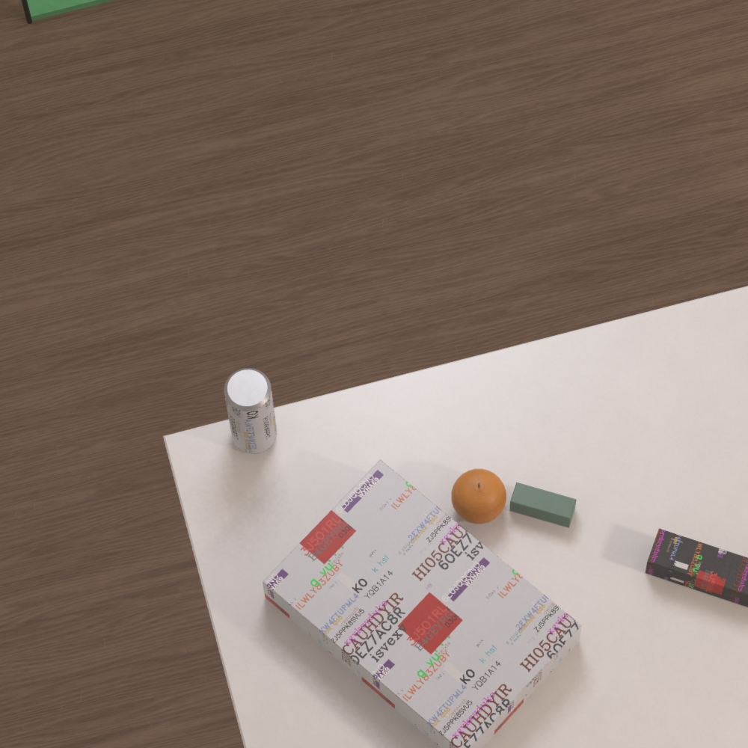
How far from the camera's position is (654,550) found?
3.205 meters

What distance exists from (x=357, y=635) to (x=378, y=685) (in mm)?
60

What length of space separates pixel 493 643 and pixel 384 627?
12.2 centimetres

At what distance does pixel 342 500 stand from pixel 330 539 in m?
0.049

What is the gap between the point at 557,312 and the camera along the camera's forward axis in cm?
432.6

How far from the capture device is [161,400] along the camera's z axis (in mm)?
4281

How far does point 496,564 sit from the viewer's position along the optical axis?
3185 millimetres

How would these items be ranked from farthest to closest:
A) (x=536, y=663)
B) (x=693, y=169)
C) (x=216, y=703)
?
(x=693, y=169) → (x=216, y=703) → (x=536, y=663)

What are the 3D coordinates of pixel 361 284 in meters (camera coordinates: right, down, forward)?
(-0.019, -0.137, 4.352)

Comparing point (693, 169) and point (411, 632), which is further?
point (693, 169)

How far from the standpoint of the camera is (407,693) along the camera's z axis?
3.126 meters

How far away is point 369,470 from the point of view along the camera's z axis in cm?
323.5

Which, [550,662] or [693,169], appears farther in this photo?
[693,169]

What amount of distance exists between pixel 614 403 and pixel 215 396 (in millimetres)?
1093

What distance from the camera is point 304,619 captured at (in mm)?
3173

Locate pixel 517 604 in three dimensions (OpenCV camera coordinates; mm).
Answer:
(160, 257, 3165)

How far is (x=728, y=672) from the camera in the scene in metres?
3.184
